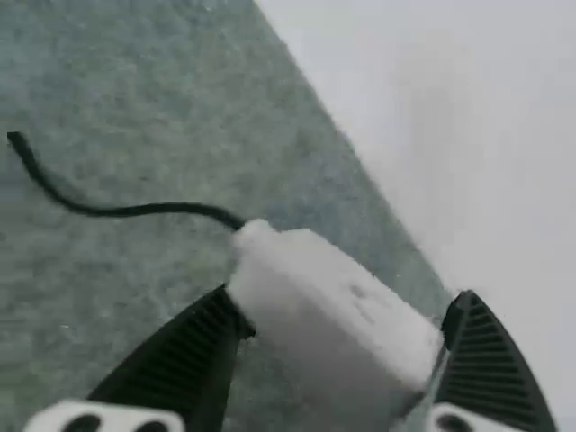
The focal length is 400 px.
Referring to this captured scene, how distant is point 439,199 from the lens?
0.27m

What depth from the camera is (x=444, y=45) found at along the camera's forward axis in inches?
8.68

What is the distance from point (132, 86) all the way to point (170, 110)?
2.0 cm

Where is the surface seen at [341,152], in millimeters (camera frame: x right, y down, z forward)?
(30, -42, 269)

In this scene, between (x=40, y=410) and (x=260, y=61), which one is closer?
(x=40, y=410)

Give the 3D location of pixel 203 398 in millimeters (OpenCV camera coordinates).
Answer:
(-19, 37, 84)

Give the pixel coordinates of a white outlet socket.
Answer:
[333,310]

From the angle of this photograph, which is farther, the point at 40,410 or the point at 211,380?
the point at 40,410

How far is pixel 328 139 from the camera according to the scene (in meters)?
0.26

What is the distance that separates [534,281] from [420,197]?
91mm

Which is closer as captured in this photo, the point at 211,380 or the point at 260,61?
the point at 211,380

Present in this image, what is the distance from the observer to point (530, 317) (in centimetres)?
28.7

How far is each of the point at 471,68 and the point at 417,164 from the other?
68mm

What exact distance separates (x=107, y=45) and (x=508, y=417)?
0.699 ft

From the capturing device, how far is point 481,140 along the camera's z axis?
0.24 m

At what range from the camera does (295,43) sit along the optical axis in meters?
0.26

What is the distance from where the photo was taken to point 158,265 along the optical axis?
0.19 m

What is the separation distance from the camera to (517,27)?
205mm
